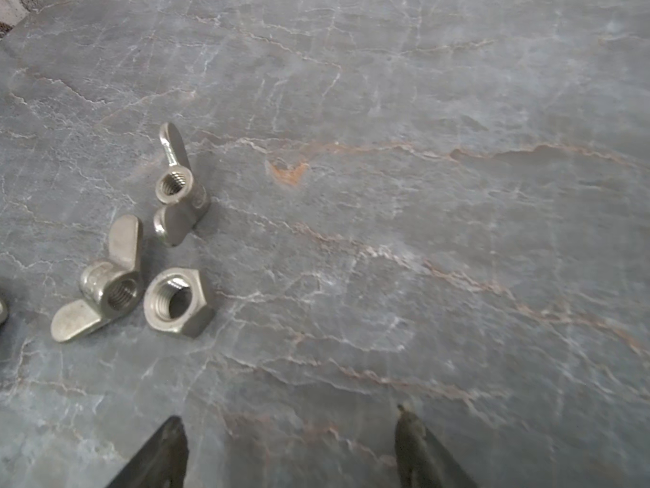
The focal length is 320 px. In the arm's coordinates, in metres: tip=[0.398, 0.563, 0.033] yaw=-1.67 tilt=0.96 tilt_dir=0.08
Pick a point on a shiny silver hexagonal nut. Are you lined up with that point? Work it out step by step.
Shiny silver hexagonal nut: at (173, 294)
Going straight down, the gripper lands at: (295, 434)
Gap right in the image ≈ -0.049 m
Gap up in the image ≈ 0.047 m
Image right, in the arm's axes = (cos(yaw), sin(yaw)) = (cos(-1.67), sin(-1.67)) = (-0.099, -0.995)
Image up, in the arm's axes = (-sin(yaw), cos(yaw)) = (0.995, -0.099)
Move = gap right × image right + gap up × image up = -0.049 × (-0.099, -0.995) + 0.047 × (0.995, -0.099) = (0.052, 0.044) m
Target = tip + move = (0.398, 0.563) + (0.052, 0.044) = (0.450, 0.607) m
Distance to move = √(0.052² + 0.044²) = 0.068 m
Lined up (within 0.02 m)? 0.068 ≥ 0.02, so no
